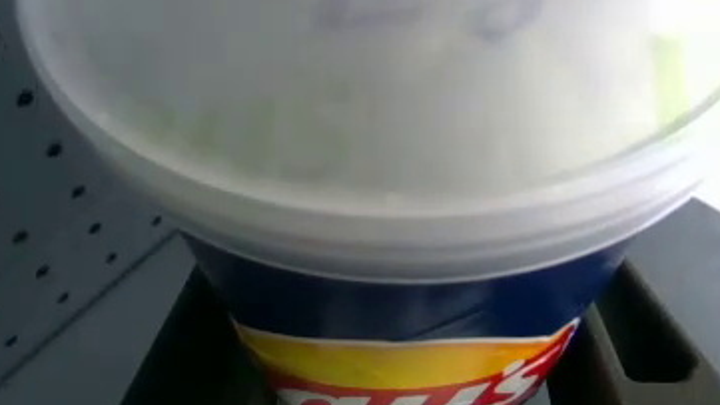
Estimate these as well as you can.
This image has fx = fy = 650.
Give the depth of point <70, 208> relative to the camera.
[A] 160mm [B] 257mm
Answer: [B]
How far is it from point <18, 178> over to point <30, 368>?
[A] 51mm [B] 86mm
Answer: [B]
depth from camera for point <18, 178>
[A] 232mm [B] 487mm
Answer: [A]
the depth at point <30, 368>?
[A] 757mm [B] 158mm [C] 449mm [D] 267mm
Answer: [D]
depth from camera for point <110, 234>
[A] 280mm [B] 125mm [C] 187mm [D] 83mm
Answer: [A]
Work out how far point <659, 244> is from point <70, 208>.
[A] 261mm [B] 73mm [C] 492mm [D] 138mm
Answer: [A]
